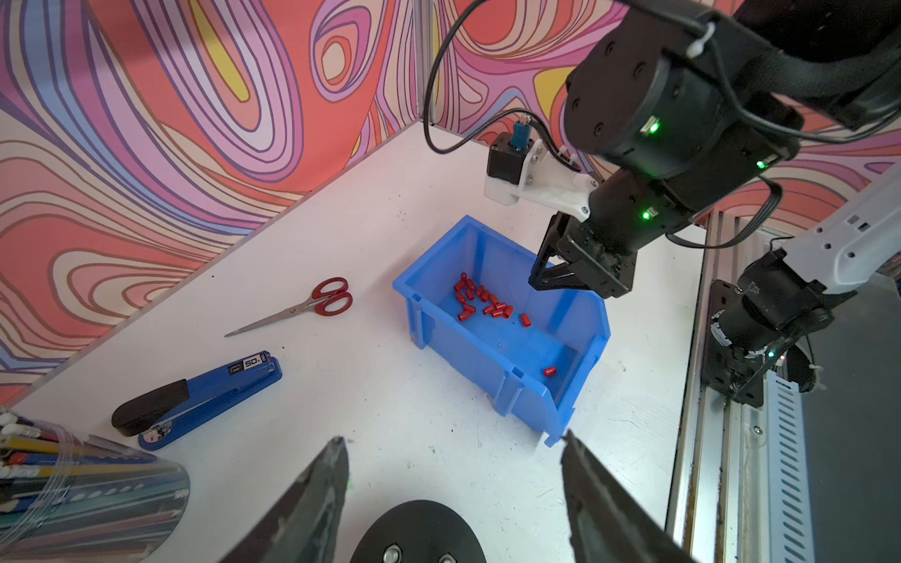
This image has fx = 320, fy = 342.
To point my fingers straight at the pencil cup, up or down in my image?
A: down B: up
A
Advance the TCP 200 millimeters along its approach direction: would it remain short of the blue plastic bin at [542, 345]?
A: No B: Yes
B
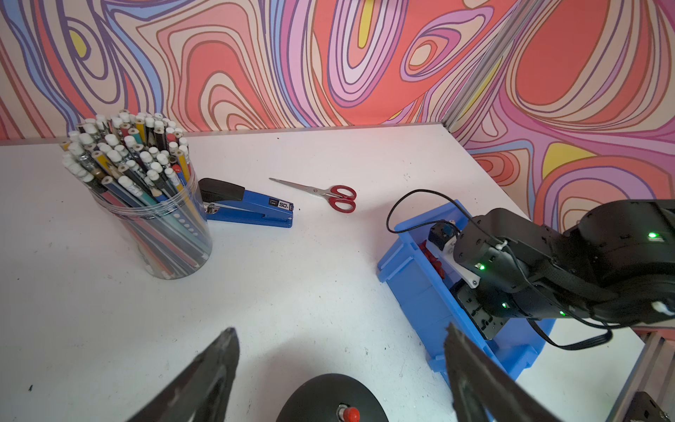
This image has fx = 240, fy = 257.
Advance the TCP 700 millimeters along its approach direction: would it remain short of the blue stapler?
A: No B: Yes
A
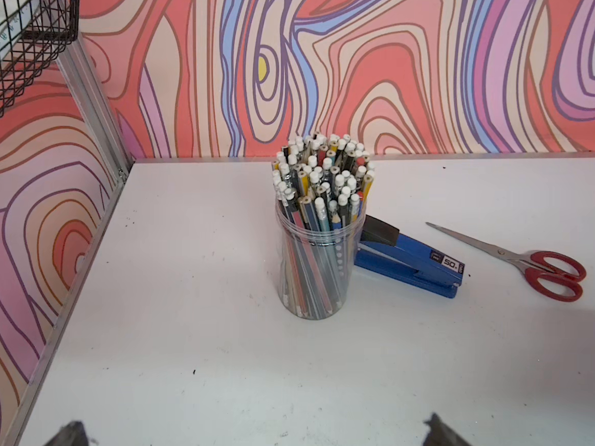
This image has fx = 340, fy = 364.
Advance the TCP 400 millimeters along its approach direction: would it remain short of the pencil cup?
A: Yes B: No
B
